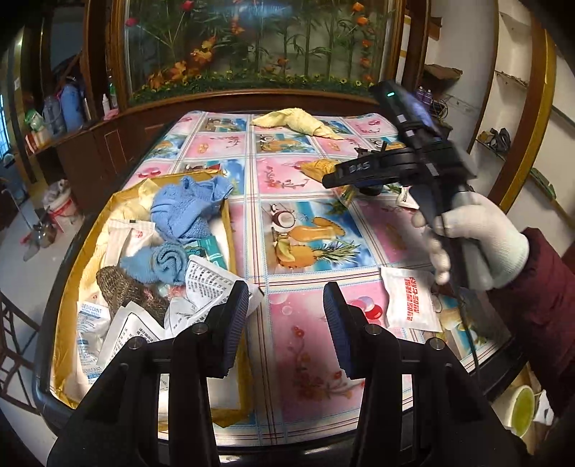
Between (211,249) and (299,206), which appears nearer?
(211,249)

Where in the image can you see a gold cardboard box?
[230,230]

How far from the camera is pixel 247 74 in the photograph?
3.563 feet

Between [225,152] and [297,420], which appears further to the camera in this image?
[225,152]

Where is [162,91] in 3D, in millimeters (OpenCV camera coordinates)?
(-755, -885, 1001)

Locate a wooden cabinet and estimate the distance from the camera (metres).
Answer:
[251, 96], 1.116 metres

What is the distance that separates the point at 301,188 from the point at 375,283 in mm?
187

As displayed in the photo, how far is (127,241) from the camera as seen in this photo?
19.0cm

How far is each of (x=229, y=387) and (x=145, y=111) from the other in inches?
58.78

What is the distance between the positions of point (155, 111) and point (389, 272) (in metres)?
1.46

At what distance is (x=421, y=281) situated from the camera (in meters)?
0.21

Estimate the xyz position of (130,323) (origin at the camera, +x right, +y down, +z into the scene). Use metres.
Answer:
(-0.111, 0.064, 0.122)

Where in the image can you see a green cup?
(520, 410)

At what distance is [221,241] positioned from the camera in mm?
238

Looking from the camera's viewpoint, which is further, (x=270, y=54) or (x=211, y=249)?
(x=270, y=54)

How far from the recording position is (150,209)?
23.5cm

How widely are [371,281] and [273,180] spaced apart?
22.1 centimetres

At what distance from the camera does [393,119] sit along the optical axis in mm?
164

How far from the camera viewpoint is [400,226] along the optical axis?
29.7 centimetres

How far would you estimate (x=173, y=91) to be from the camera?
1016mm
